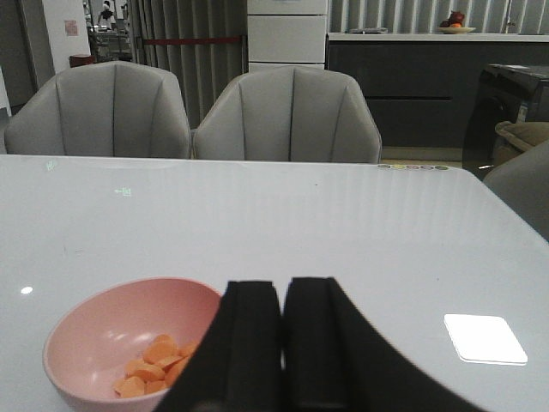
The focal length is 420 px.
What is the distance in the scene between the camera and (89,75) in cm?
118.1

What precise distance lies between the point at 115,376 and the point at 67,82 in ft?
3.395

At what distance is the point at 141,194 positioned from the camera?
0.723 metres

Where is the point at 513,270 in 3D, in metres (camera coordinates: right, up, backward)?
(0.287, -0.089, -0.507)

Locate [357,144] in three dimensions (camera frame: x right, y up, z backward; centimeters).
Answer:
(21.2, 12.8, -105.1)

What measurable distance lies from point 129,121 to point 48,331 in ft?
2.858

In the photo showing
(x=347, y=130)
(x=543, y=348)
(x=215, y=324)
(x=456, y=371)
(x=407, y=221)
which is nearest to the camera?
(x=215, y=324)

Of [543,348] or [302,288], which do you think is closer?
[302,288]

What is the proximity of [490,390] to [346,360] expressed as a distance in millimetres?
334

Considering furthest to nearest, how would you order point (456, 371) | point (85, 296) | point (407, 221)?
point (407, 221)
point (85, 296)
point (456, 371)

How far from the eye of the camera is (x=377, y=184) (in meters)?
0.770

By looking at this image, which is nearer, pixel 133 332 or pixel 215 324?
pixel 215 324

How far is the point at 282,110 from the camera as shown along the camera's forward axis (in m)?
1.164

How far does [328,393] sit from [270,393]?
1.0 centimetres

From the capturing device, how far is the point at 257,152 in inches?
45.87

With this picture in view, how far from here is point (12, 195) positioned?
717mm

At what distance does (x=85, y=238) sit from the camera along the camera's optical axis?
1.894 ft

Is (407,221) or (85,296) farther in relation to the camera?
(407,221)

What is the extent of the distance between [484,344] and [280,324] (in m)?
0.366

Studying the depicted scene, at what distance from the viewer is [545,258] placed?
1.752ft

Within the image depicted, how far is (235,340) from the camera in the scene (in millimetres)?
83

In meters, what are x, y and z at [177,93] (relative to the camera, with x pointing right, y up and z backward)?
(-0.259, 0.280, -1.153)

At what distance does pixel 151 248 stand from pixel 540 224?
62.4 centimetres
